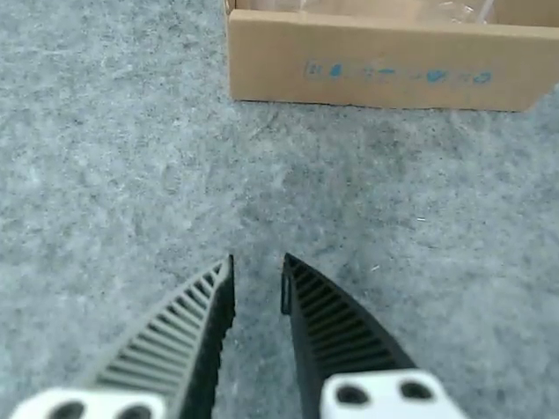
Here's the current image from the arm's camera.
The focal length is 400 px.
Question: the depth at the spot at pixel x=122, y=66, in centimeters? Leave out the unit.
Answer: 19.2

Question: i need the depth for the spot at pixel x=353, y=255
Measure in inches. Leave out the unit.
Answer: 6.5

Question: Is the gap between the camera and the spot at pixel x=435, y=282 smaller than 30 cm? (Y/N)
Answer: Y

